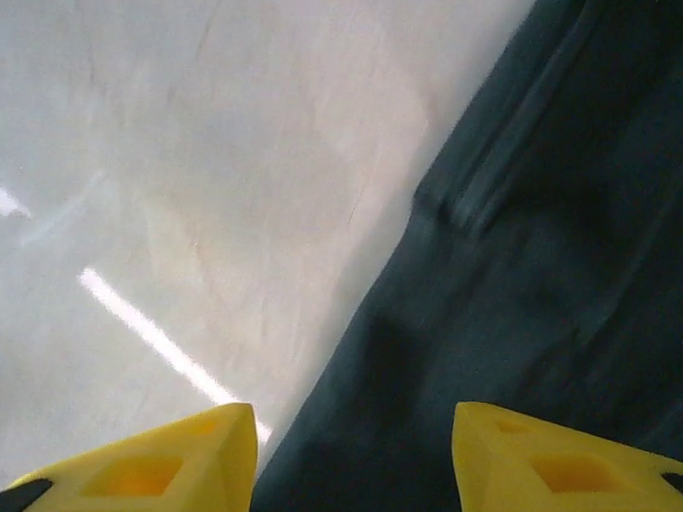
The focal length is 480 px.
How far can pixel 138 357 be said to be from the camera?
0.431 feet

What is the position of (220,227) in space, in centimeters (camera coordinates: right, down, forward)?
(-3.1, -0.7, 12.2)

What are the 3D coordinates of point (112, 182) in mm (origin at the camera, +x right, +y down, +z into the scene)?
(-53, -17, 111)

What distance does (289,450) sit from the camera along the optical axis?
0.513 ft

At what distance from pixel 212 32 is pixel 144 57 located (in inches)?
0.62

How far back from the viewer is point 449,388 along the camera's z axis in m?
0.15

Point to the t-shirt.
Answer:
(576, 271)

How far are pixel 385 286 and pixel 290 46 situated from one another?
0.227ft

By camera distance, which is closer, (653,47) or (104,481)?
(104,481)

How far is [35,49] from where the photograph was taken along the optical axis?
97 millimetres

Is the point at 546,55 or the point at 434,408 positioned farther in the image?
the point at 434,408

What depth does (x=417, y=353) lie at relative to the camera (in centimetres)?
14.7

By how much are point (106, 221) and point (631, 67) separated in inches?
5.58

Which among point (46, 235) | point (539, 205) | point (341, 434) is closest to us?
point (46, 235)

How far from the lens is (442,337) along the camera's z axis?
5.75 inches

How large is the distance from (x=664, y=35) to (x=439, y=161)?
69 mm

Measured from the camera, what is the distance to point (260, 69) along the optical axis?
0.11 meters

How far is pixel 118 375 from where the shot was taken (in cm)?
13.2
